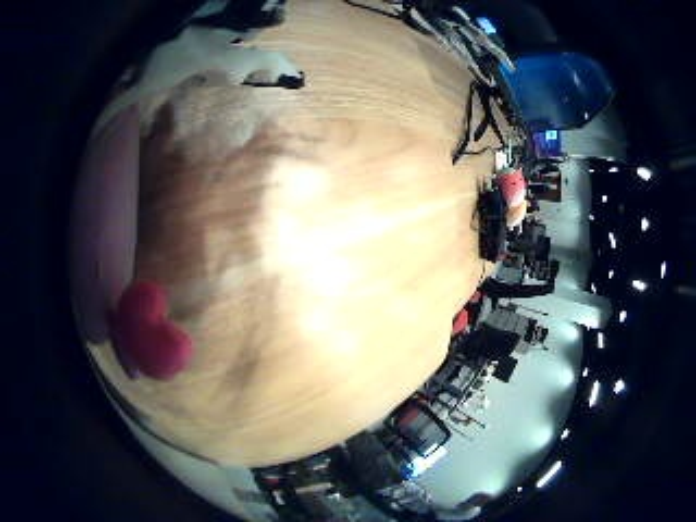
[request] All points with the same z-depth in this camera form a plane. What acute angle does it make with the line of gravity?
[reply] 58°
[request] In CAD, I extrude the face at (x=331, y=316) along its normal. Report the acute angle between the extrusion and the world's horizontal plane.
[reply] 90°
